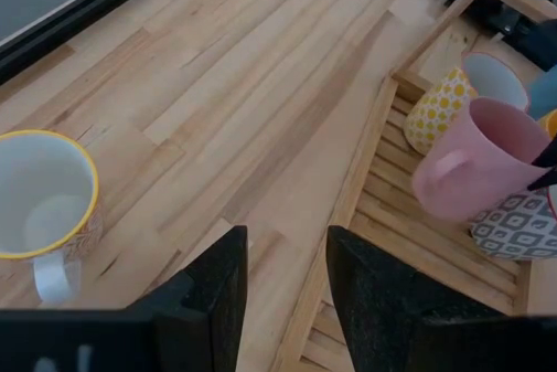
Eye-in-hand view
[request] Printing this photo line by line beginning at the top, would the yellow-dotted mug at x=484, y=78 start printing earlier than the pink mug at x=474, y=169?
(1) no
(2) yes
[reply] (2)
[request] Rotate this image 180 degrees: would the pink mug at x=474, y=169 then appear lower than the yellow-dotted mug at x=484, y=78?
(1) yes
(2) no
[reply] (2)
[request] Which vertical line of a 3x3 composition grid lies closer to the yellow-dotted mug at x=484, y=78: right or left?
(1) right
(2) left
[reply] (1)
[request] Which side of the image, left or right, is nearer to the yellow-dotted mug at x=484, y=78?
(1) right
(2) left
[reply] (1)
